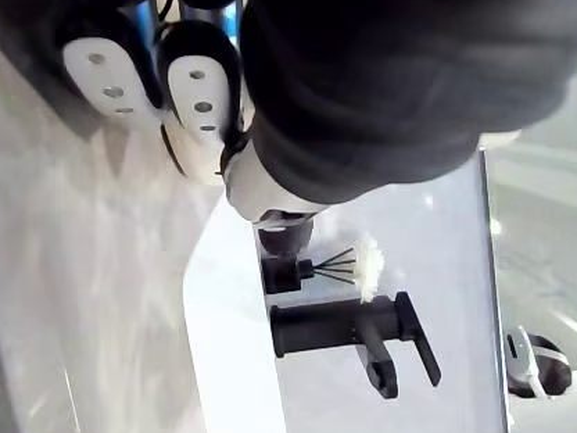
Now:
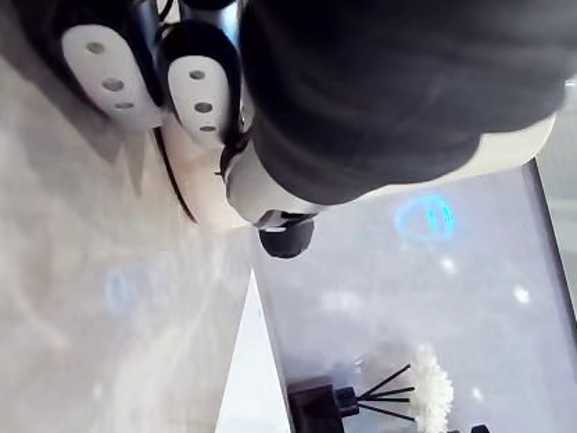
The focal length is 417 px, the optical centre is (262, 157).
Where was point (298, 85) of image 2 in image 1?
on the gripper
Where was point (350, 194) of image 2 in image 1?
on the gripper
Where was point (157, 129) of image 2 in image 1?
hidden
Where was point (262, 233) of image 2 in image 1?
on the gripper
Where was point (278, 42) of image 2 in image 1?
on the gripper
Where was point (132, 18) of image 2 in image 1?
on the gripper
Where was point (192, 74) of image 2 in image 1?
on the gripper
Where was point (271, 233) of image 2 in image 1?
on the gripper
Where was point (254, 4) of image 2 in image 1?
on the gripper
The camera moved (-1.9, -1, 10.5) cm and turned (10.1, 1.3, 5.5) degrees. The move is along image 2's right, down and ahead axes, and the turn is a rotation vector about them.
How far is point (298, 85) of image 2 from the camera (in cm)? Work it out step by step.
Match in image 1: it moves with the camera, so can't triangulate
Depth by eye ≈ 6.3 cm
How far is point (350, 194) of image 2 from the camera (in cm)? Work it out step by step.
Match in image 1: it moves with the camera, so can't triangulate
Depth by eye ≈ 9.0 cm
